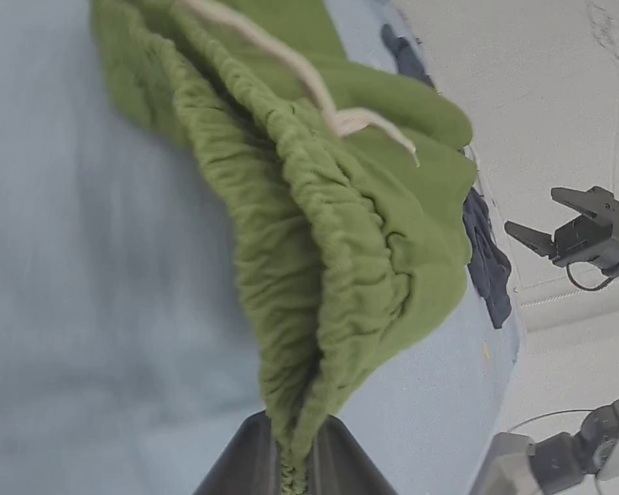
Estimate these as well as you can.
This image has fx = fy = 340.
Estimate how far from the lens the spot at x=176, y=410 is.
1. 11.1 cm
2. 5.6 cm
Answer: 1
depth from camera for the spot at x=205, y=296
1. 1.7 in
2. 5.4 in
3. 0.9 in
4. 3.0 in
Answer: 2
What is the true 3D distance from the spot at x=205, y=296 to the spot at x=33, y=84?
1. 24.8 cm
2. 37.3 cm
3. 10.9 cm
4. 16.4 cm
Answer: 3
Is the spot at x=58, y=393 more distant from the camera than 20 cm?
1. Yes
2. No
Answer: 2
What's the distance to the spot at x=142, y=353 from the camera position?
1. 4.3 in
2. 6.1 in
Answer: 1
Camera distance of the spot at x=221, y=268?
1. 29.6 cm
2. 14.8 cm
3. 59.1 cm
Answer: 2
